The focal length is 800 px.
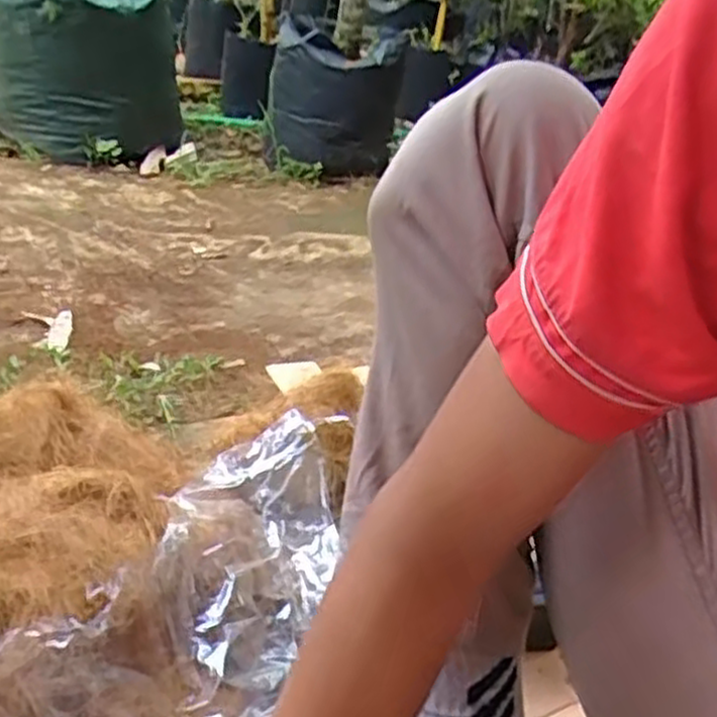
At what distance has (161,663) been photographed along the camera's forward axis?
0.59 metres

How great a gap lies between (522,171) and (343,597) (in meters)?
0.24

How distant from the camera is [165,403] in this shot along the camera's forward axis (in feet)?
3.21

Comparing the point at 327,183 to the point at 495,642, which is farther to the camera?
the point at 327,183

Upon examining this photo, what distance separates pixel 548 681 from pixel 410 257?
1.498ft

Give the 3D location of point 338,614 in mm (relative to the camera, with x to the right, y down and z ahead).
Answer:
(-9, 122, 380)

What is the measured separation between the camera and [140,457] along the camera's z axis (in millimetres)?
767

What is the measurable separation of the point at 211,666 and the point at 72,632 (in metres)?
0.11

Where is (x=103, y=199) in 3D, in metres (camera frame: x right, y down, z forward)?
(-0.513, -0.320, 1.608)

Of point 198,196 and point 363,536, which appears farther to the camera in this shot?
point 198,196

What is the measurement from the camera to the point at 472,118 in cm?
44.4

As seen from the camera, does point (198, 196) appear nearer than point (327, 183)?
Yes

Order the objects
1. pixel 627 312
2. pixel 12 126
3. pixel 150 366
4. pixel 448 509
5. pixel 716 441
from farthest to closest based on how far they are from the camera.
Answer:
pixel 12 126 > pixel 150 366 > pixel 716 441 > pixel 448 509 > pixel 627 312

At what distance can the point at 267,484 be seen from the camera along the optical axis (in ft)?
2.46

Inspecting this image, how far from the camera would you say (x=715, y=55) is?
0.26m

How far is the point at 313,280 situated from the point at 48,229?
50.6 cm

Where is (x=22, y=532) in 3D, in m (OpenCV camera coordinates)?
(-0.251, 0.130, 0.594)

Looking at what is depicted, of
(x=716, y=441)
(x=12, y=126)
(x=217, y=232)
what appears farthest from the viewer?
(x=12, y=126)

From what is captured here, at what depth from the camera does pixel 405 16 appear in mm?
2420

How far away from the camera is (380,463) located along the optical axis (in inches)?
19.98

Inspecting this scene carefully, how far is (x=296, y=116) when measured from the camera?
5.848 feet

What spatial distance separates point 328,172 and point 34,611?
1451mm

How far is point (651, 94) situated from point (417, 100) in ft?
6.85
